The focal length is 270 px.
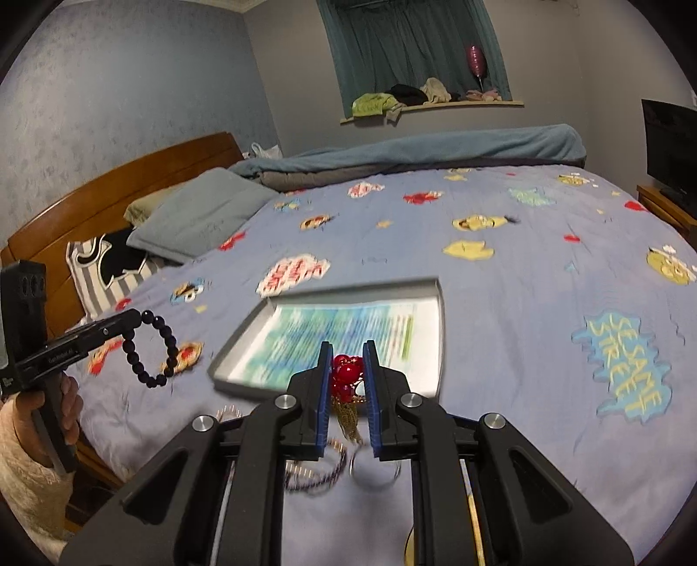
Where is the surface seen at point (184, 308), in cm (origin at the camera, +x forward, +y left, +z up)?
(56.4, 38.9, -5.6)

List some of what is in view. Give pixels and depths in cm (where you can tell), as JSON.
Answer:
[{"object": "bedsheet", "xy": [501, 279], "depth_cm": 35.6}, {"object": "tray", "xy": [439, 305]}]

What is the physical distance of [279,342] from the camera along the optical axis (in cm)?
39.0

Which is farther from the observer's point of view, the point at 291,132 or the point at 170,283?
the point at 291,132

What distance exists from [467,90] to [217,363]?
117.39 inches

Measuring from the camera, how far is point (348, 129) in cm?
209.7

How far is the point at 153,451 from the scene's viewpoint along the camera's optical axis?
0.811 ft

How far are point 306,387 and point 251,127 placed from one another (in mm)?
2409

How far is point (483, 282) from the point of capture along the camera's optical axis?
0.365m

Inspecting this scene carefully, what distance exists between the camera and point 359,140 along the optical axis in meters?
2.134

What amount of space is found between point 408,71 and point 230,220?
7.915 ft

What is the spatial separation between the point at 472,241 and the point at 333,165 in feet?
3.049

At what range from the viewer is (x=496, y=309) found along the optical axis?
31.0 cm

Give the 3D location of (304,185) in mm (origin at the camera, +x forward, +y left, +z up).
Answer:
(1257, 203, 494)

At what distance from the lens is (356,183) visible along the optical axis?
1083mm

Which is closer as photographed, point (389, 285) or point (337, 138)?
point (389, 285)

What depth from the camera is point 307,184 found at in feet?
4.102

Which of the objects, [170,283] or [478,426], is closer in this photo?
[478,426]
